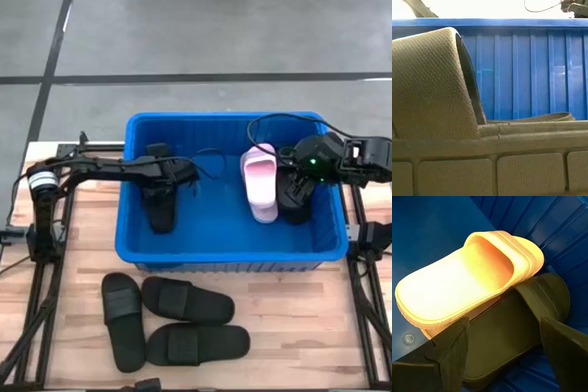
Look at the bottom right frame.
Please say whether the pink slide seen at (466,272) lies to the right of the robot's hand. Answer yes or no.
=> No
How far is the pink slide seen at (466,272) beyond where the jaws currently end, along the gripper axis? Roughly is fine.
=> 15 cm
